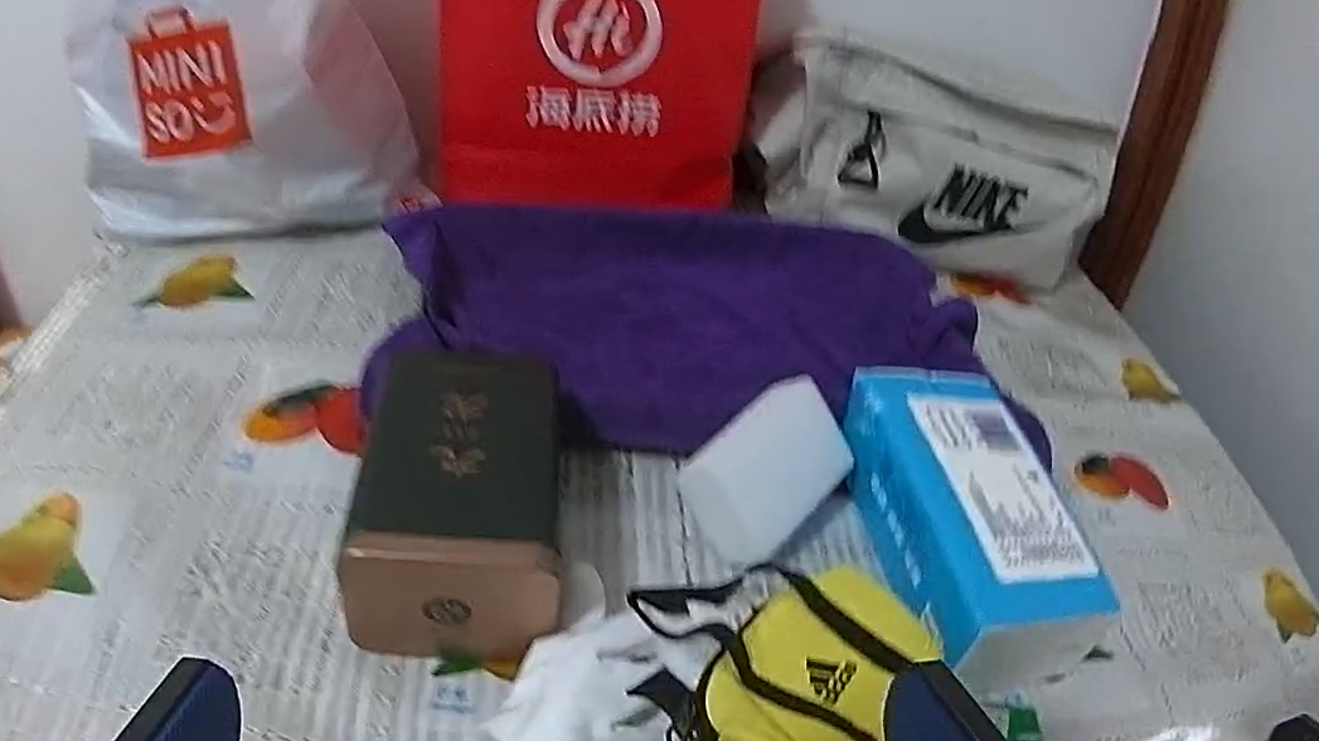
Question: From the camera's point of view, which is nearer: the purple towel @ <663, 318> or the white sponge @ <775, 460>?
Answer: The white sponge is nearer.

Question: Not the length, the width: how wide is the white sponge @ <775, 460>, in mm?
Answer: 56mm or so.

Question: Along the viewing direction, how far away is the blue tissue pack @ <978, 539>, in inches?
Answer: 11.4in or so.

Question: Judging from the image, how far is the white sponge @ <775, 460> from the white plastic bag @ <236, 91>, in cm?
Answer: Close to 39.3cm.

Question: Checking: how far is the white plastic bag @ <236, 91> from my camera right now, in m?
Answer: The depth is 0.426m.

